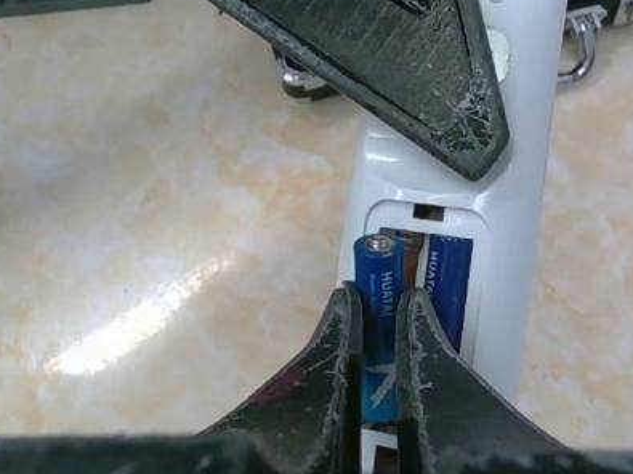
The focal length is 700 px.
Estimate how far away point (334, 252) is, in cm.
41.4
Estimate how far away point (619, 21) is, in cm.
47.1
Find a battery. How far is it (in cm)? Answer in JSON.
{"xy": [377, 253], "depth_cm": 13.9}
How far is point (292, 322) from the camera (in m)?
0.395
